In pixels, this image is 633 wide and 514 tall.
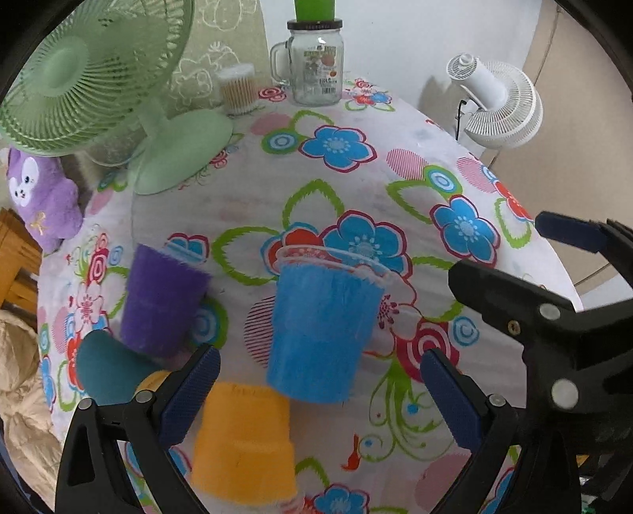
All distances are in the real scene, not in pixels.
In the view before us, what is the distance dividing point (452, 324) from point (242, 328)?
170mm

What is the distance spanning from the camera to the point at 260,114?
0.979 feet

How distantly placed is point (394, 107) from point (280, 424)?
42.1 cm

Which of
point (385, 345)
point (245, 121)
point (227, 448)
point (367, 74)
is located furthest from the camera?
point (367, 74)

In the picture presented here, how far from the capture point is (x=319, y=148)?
0.847ft

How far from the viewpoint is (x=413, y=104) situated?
546mm

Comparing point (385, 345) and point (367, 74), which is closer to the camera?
point (385, 345)

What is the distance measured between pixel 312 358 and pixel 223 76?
0.375m

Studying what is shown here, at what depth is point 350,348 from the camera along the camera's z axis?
0.417 feet

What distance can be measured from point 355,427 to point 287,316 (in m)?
0.101

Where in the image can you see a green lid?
[314,10]

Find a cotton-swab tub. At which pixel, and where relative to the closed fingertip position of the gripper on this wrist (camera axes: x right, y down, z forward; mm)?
(239, 89), offset (-116, -308, 136)

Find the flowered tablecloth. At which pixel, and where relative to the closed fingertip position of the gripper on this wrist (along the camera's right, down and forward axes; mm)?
[355, 189], offset (38, -121, 101)

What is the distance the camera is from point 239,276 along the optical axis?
0.199 m

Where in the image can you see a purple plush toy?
(39,198)

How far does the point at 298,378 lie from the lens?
12.1cm

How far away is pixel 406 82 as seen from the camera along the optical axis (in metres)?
0.461

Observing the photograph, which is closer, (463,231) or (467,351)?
(467,351)

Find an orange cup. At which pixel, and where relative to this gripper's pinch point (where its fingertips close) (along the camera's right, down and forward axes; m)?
(241,435), offset (-0.041, 0.050, -0.026)

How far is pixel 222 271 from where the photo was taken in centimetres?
20.2

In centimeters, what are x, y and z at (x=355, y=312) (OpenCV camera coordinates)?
(1.9, 1.9, 12.4)

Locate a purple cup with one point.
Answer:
[162,300]

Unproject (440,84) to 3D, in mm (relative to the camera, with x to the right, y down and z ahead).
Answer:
(372, -584, 500)
